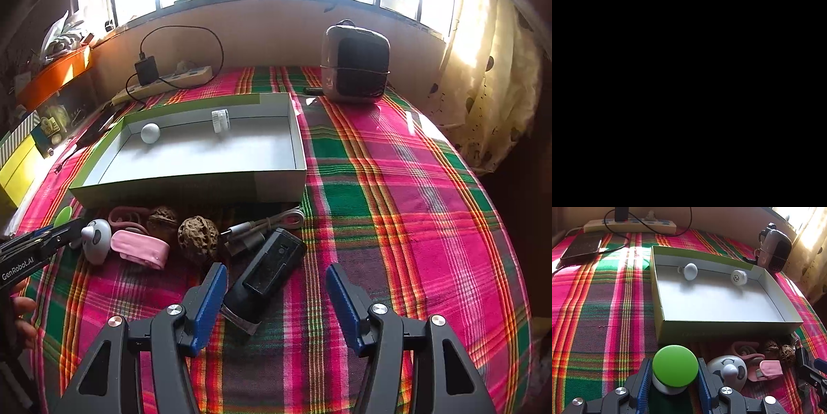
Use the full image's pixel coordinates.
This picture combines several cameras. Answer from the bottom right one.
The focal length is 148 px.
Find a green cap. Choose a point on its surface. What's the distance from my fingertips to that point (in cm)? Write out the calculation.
Where the fingertips would meet: pixel (672, 363), depth ≈ 13.1 cm
Green cap: pixel (675, 369), depth ≈ 9.9 cm
Ahead = object depth - fingertip depth = 9.9 - 13.1 = -3.2 cm
Right of the fingertips ≈ 0.2 cm
Down from the fingertips ≈ -0.4 cm
Total distance = √(ahead² + right² + down²) = √((-3.2)² + 0.2² + (-0.4)²) = 3.2 cm
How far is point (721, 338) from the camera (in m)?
0.154
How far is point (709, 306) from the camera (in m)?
0.192
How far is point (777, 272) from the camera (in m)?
0.348
